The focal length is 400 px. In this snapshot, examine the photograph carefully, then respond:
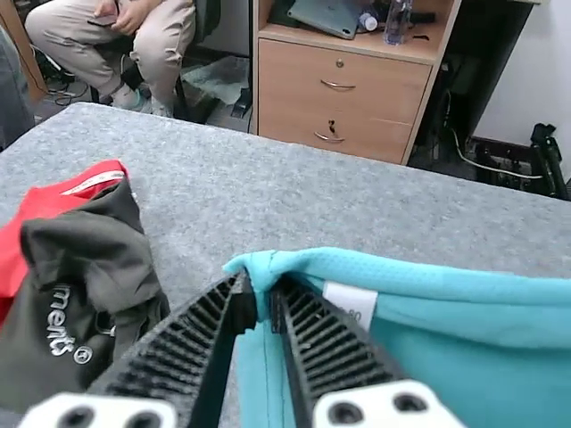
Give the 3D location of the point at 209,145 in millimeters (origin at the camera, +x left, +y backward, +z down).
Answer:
(93, -573, -90)

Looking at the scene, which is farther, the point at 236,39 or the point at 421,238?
the point at 236,39

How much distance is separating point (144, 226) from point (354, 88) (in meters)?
0.911

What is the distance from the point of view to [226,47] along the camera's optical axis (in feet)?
6.278

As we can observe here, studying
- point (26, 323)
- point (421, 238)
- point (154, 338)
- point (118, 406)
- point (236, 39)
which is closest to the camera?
point (118, 406)

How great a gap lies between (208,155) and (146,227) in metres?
0.141

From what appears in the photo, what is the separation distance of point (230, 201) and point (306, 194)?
93mm

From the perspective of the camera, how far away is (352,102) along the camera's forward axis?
4.063 feet

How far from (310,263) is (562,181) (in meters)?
1.405

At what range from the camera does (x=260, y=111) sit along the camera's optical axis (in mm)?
1364

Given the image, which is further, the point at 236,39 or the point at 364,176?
the point at 236,39

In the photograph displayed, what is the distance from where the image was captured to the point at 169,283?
1.363ft

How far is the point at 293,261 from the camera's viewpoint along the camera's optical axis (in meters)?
0.120

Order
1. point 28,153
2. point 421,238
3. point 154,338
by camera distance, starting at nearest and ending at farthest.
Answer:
point 154,338 < point 421,238 < point 28,153

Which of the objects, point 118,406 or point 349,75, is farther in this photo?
point 349,75

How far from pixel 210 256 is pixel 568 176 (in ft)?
4.387

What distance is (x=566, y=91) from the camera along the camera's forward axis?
4.395 feet

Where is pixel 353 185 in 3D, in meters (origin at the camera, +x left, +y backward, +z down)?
(-0.098, -0.507, -0.029)

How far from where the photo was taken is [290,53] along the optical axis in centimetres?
118.3

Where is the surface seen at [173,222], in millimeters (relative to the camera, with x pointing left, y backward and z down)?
(119, -475, 16)

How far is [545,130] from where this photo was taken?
1.394 meters

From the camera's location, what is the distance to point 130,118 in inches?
24.85

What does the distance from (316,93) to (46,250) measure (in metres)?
1.054
